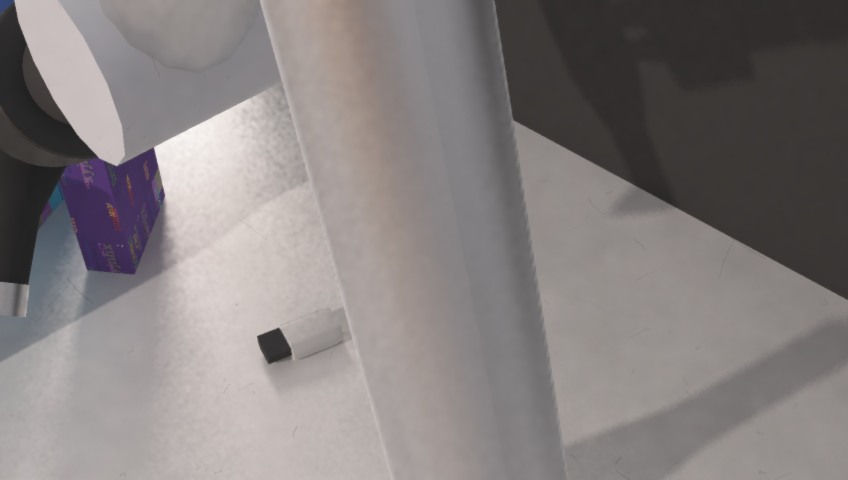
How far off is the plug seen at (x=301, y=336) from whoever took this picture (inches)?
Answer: Approximately 34.9 inches
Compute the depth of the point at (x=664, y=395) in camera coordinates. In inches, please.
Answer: Approximately 34.2 inches
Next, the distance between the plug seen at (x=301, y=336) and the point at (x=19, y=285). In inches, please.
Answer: Approximately 10.9 inches
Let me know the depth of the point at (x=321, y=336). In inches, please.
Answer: Approximately 35.0 inches
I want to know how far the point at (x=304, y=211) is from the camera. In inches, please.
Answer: Approximately 39.2 inches
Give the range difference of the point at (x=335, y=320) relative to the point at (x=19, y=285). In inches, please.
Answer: Approximately 10.0 inches
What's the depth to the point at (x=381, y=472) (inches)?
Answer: Approximately 32.6 inches
